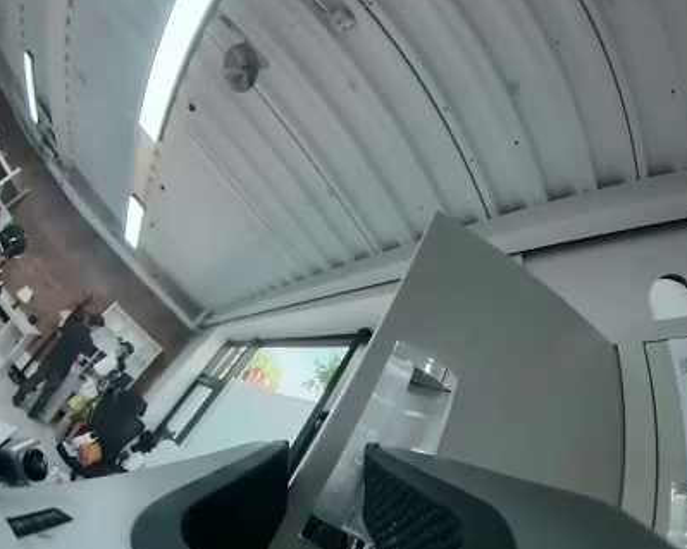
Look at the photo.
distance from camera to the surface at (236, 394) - 224 cm
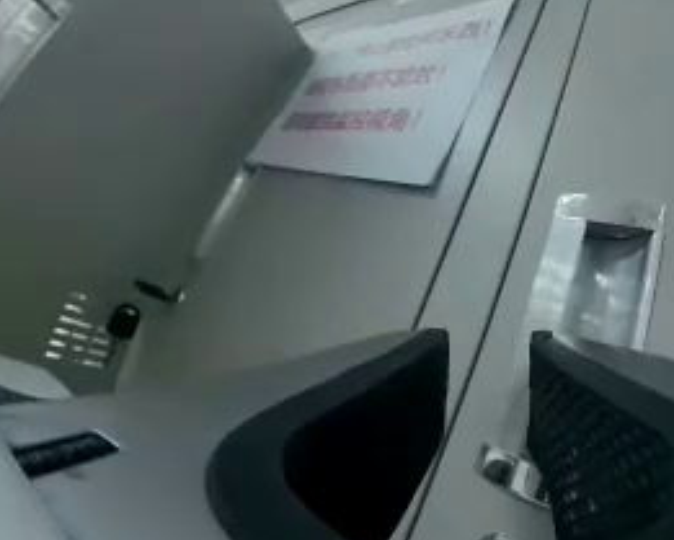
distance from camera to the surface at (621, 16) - 13 cm
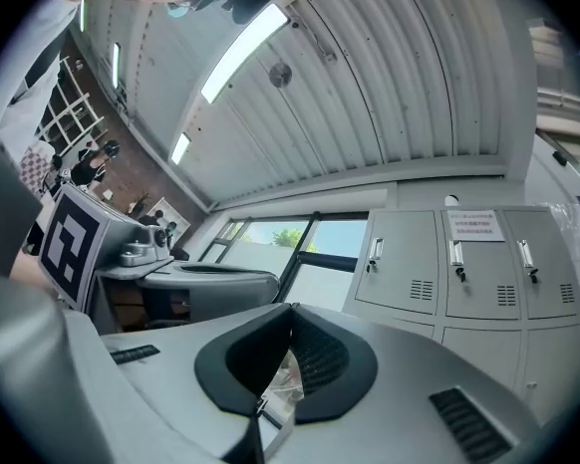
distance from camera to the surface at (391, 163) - 130 cm
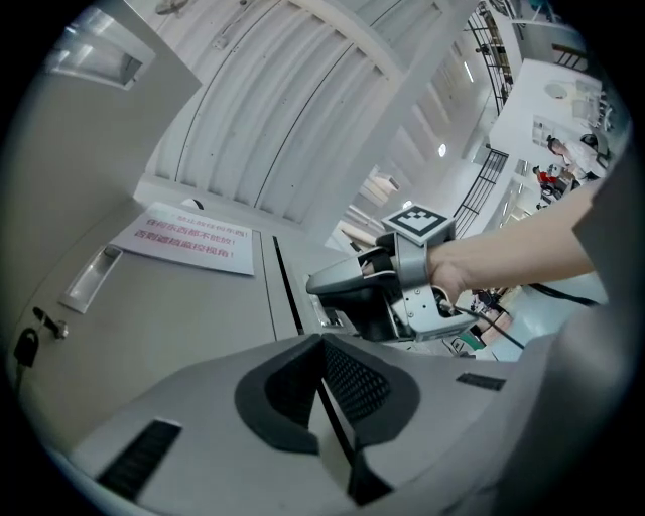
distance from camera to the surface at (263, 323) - 16 cm
